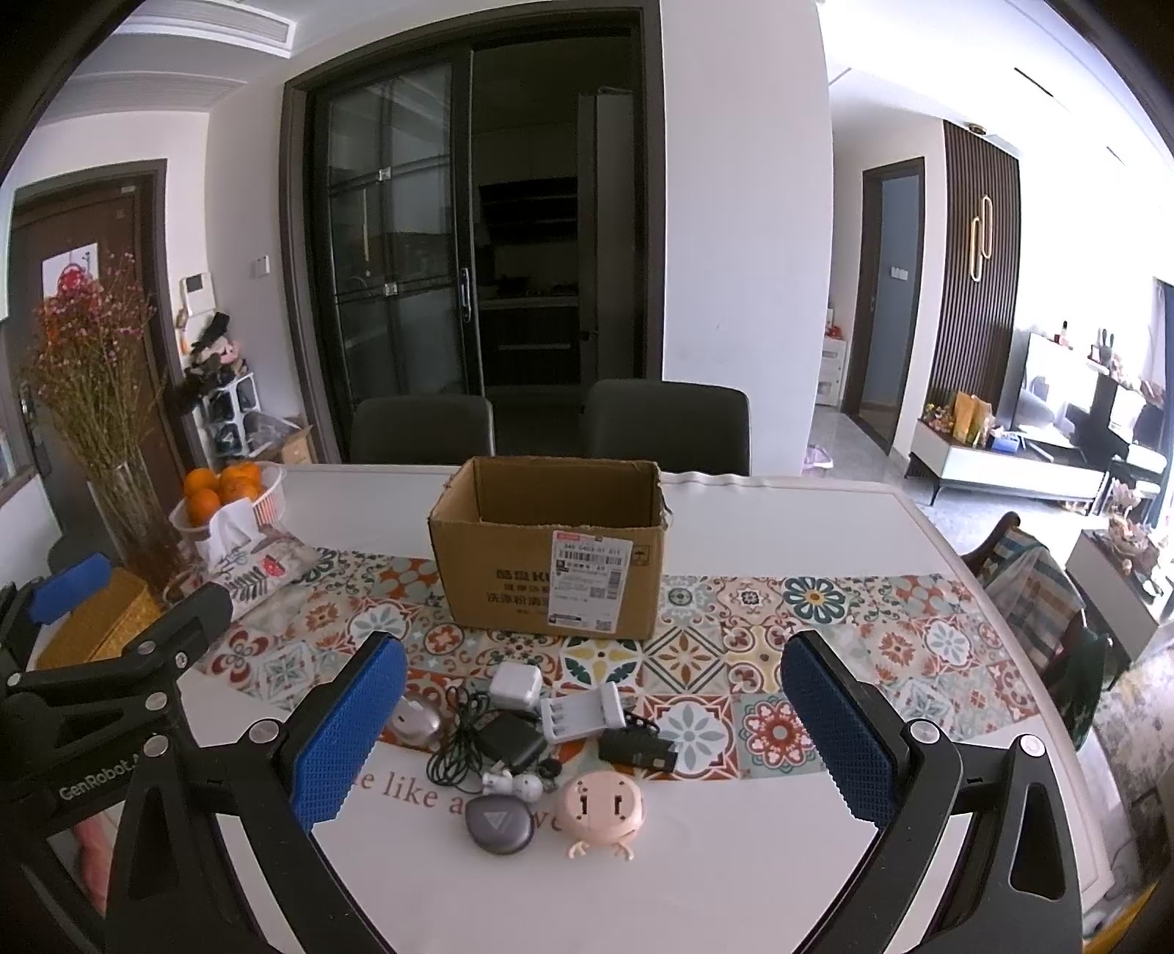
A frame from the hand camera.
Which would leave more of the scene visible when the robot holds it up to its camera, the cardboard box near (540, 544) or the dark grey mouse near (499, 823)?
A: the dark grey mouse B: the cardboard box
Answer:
A
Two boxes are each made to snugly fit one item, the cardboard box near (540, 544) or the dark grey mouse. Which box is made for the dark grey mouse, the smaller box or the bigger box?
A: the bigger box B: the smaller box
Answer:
B
